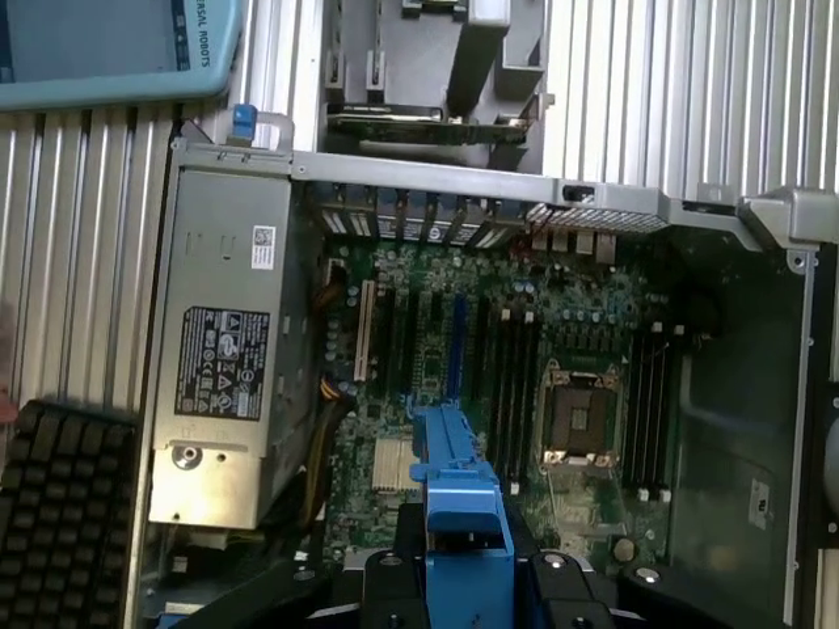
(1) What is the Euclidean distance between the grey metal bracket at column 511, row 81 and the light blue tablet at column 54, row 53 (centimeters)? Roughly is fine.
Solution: 40 centimeters
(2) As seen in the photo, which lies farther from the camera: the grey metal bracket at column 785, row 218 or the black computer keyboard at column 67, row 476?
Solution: the black computer keyboard
